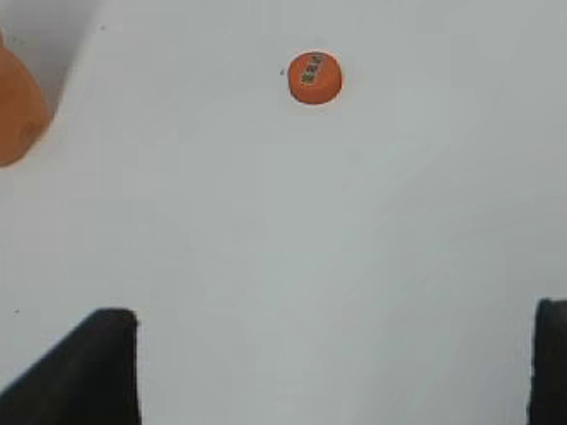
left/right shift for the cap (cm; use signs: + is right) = -0.8
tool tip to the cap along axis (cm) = 33.2
